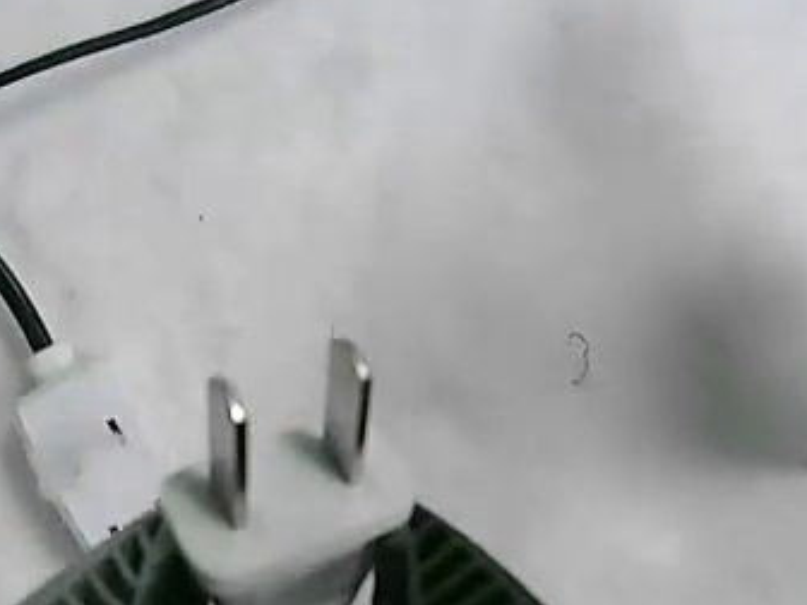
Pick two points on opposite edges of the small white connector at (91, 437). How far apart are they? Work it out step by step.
True size ≈ 2.7 cm
Edges: (32, 465), (134, 418)
Size in the image = √((134 - 32)² + (465 - 418)²) = 112 px
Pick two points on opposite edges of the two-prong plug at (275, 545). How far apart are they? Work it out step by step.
True size ≈ 2.6 cm
Edges: (197, 574), (412, 497)
Size in the image = √((412 - 197)² + (574 - 497)²) = 228 px
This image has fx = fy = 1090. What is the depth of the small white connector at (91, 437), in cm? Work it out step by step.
Distance = focal length × true size / size in the image = 1090 × 2.7 / 112 = 26.3 cm
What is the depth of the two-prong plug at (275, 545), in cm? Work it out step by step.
Distance = focal length × true size / size in the image = 1090 × 2.6 / 228 = 12.4 cm
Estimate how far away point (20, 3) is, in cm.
28.0
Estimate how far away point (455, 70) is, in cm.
28.9
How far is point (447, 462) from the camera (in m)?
0.28
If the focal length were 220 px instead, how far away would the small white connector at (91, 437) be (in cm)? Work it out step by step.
Distance = focal length × true size / size in the image = 220 × 2.7 / 112 = 5.3 cm
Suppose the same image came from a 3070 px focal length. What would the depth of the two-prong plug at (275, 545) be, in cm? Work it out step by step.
Distance = focal length × true size / size in the image = 3070 × 2.6 / 228 = 35.0 cm
